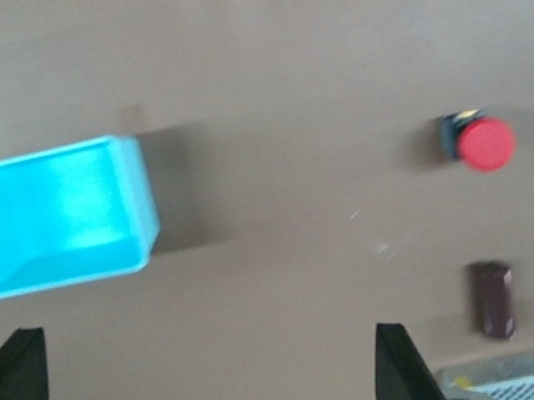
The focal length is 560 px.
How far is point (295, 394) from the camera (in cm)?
51.4
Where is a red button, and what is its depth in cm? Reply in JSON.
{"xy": [485, 144], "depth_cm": 40.6}
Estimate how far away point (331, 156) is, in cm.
48.8
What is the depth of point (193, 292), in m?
0.512
